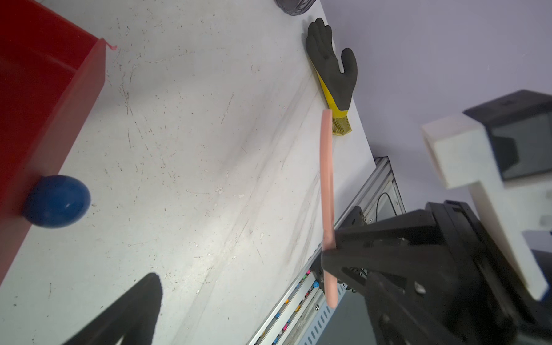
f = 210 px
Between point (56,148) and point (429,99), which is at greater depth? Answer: point (429,99)
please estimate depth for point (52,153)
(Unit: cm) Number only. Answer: 11.7
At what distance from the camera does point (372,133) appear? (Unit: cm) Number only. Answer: 61.6
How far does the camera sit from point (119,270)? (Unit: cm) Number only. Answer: 22.4
